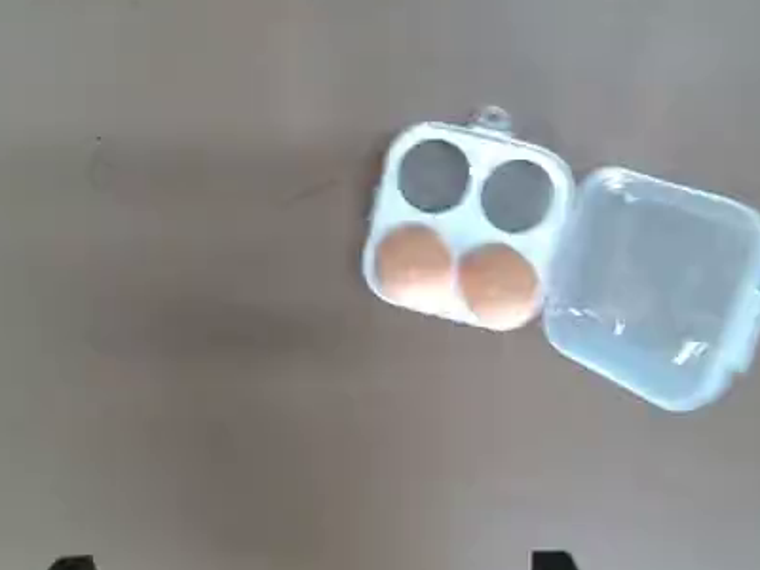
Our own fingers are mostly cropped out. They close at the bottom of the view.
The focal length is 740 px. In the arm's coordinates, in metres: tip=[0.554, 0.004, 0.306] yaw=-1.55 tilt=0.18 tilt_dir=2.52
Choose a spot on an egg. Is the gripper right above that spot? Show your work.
Egg: pixel (500, 287)
Spot straight below the gripper: (398, 277)
Error right in the image ≈ 0.055 m
Error up in the image ≈ -0.003 m
Image right, in the arm's axes = (cos(yaw), sin(yaw)) = (cos(-1.55), sin(-1.55)) = (0.021, -1.000)
Image up, in the arm's axes = (-sin(yaw), cos(yaw)) = (1.000, 0.021)
Move = error right · image right + error up · image up = 0.055 · (0.021, -1.000) + (-0.003) · (1.000, 0.021) = (-0.002, -0.055) m
Goal = tip + move = (0.554, 0.004) + (-0.002, -0.055) = (0.552, -0.051) m
Length of the move = √((-0.002)² + (-0.055)²) = 0.055 m
Lined up (within 0.02 m)? 0.055 ≥ 0.02, so no
